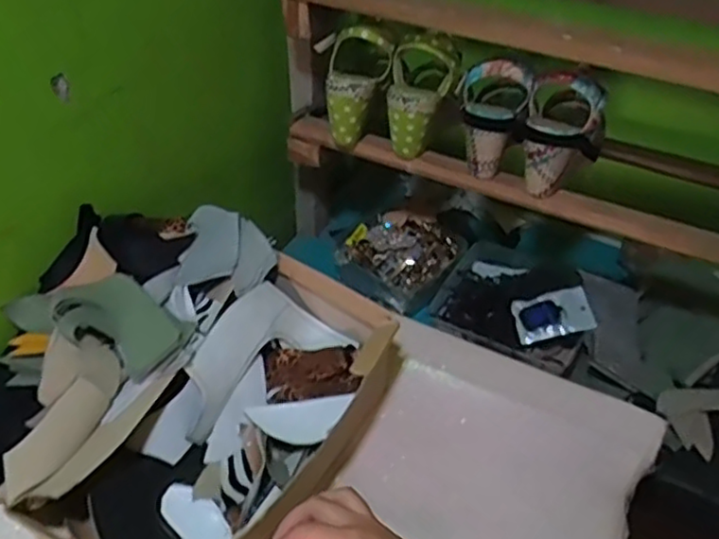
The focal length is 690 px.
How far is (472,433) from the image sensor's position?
27.85 inches

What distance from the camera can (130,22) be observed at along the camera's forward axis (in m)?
0.750

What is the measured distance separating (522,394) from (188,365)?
35.1 centimetres

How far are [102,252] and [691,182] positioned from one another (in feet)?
2.400

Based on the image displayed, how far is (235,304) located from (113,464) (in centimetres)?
18.9

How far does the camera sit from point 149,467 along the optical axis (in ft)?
2.094

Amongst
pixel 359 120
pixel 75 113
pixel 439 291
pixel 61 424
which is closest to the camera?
pixel 61 424

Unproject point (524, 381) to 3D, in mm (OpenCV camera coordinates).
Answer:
(179, 122, 747)

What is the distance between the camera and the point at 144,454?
0.644 meters

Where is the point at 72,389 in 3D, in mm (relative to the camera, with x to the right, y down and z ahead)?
(-256, 107, 609)

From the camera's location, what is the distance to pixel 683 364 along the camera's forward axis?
36.37 inches

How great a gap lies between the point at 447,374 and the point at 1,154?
19.42 inches

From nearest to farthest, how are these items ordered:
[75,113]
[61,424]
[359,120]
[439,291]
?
[61,424]
[75,113]
[359,120]
[439,291]

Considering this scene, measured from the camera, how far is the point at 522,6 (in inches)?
34.63

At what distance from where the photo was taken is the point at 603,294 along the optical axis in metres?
0.948

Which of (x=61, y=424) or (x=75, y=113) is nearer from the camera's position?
(x=61, y=424)

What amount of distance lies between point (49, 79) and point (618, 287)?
76.0 centimetres

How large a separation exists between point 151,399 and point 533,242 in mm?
750

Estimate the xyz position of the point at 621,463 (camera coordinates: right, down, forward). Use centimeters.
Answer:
(26.4, 19.7, 69.7)

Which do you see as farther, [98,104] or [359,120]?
[359,120]

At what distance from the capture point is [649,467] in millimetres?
697

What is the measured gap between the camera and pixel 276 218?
112.6 centimetres
